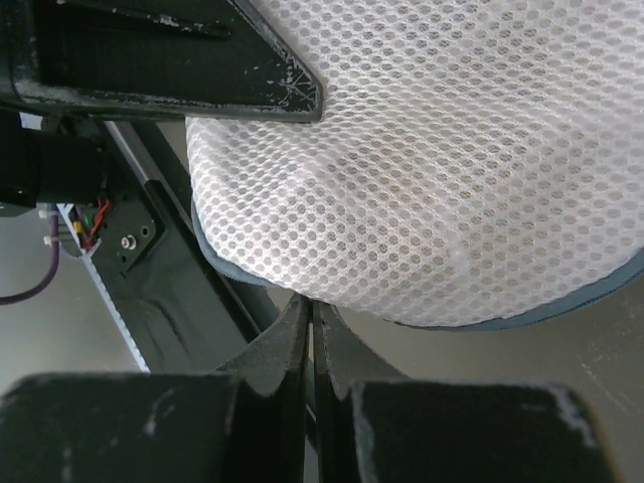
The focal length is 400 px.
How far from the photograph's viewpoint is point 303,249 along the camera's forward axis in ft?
0.379

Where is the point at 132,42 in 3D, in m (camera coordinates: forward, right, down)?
(0.110, -0.053, -0.057)

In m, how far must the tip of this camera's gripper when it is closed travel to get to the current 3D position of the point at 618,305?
0.162

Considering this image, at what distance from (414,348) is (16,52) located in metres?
0.233

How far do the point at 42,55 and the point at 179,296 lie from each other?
270 mm

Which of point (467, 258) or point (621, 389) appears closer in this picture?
point (467, 258)

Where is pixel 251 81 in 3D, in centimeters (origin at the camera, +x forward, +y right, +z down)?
(12.3, -2.2, -5.1)

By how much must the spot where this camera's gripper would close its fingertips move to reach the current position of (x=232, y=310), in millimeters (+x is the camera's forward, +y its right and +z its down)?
(172, -69, 33)

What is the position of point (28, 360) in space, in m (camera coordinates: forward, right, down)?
(0.476, -0.359, 0.142)

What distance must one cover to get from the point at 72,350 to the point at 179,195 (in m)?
0.233

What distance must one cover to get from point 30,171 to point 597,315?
0.396m

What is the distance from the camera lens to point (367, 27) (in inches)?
4.62

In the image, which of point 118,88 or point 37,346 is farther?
point 37,346

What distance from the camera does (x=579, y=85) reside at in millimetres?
104

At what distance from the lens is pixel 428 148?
0.112m

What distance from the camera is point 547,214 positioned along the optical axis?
0.106 meters

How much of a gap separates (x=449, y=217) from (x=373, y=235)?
2.1 cm

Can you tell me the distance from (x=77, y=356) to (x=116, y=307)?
97 mm

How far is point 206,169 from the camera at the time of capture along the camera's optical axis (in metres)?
0.129

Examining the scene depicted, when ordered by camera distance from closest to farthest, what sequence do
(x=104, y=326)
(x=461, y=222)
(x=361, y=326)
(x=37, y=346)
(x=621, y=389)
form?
(x=461, y=222)
(x=621, y=389)
(x=361, y=326)
(x=104, y=326)
(x=37, y=346)

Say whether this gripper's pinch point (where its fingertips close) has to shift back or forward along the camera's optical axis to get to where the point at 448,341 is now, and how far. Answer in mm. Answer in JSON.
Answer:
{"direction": "forward", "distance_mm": 90}

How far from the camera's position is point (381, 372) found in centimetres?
7.5

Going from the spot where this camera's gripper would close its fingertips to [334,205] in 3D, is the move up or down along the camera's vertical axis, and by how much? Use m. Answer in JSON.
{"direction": "up", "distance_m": 0.031}

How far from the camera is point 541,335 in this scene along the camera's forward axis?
0.215 m

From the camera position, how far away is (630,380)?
0.197 meters

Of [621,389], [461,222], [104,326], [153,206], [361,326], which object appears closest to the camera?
[461,222]

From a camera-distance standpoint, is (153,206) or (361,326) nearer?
(361,326)
